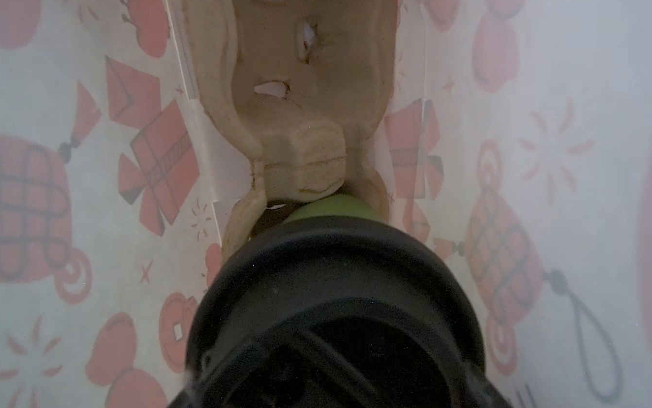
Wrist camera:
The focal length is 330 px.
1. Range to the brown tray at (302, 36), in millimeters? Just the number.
150
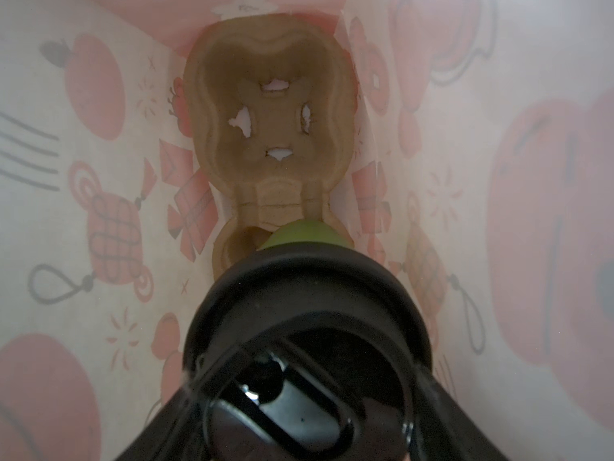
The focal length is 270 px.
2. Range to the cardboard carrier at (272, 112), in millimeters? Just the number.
156
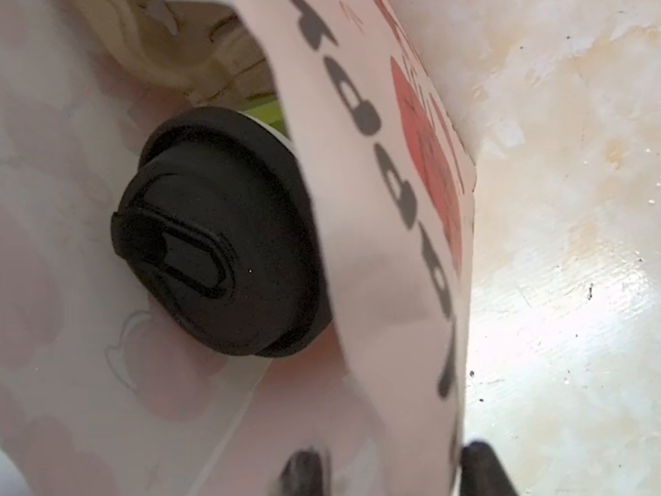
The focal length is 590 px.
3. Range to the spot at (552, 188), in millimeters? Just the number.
309
